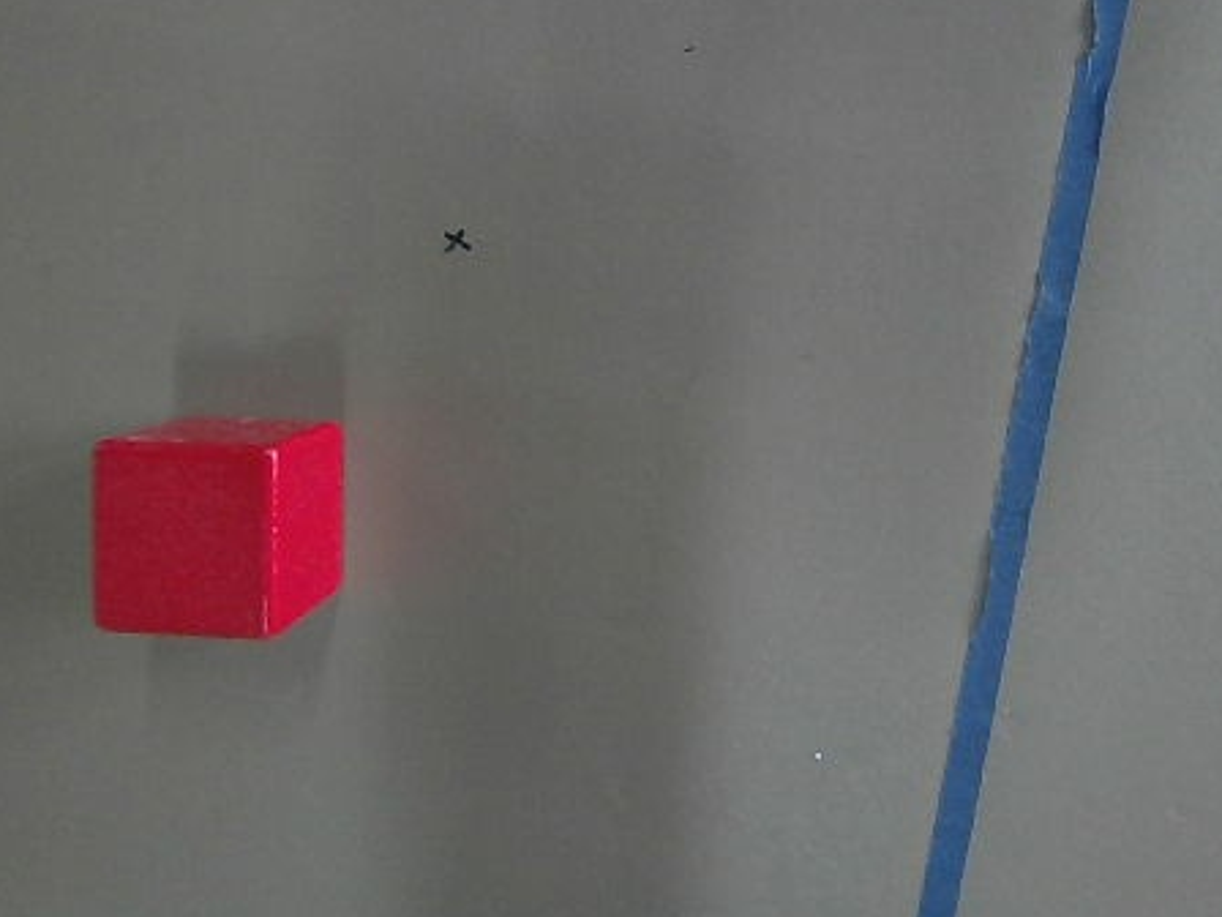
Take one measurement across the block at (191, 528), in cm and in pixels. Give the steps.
Physical size ≈ 6.6 cm
Edges: (94, 528), (342, 528)
Apparent size = 342 - 94 = 248 px
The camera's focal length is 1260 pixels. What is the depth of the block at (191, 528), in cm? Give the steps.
Distance = focal length * physical size / apparent size = 1260 * 6.6 / 248 = 33.5 cm
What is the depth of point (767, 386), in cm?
35.2
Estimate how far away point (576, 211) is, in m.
0.357
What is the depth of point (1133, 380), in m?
0.342
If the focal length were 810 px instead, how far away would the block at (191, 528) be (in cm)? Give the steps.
Distance = focal length * physical size / apparent size = 810 * 6.6 / 248 = 21.6 cm
